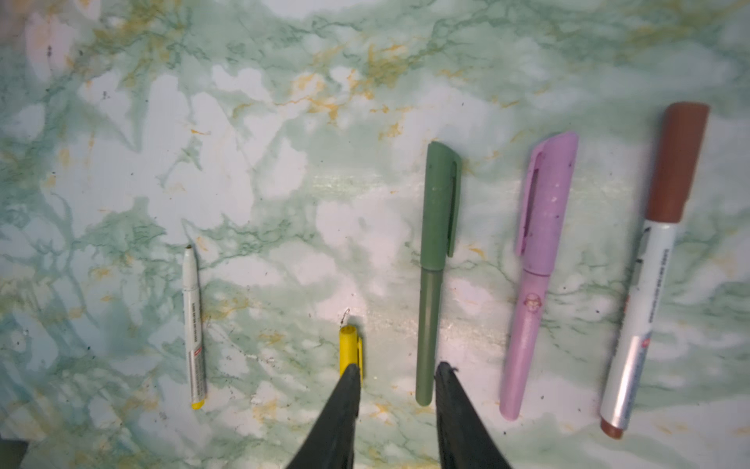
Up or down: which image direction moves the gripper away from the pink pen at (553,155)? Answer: down
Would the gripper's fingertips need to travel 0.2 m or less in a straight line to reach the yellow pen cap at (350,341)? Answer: Yes
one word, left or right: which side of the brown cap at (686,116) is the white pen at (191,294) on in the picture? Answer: left
